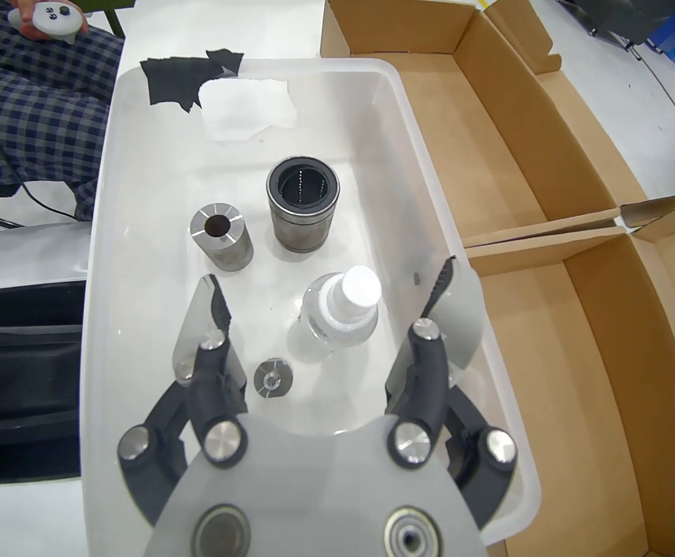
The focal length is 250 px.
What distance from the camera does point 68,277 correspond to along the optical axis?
0.405 meters

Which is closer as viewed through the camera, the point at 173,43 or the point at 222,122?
the point at 222,122

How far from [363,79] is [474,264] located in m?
0.168

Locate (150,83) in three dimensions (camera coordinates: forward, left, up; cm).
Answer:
(16.4, 12.2, 12.8)

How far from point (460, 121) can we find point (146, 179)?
1.165ft

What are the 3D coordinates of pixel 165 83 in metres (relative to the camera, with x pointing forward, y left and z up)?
(0.166, 0.111, 0.129)

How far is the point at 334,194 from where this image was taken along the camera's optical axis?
0.574 feet

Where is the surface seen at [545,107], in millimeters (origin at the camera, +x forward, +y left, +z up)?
(256, -243, 180)

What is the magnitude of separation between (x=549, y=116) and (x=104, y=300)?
42.5 cm

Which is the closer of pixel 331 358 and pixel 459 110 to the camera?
pixel 331 358

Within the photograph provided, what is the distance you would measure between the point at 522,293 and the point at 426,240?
161 mm

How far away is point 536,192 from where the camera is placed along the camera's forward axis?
0.283 metres

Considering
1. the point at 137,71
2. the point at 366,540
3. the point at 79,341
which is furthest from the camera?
the point at 79,341

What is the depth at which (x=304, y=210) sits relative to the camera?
170mm

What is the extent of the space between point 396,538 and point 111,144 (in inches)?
8.70

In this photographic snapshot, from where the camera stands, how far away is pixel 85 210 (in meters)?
0.435

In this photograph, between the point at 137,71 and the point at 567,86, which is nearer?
the point at 137,71

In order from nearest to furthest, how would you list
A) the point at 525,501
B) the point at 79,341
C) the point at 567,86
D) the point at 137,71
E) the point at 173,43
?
the point at 525,501
the point at 137,71
the point at 173,43
the point at 567,86
the point at 79,341

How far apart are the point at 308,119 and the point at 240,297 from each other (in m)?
0.166

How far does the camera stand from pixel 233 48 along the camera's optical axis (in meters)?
0.313

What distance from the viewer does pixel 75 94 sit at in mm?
354

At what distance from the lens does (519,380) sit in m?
0.218

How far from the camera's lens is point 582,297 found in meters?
0.247
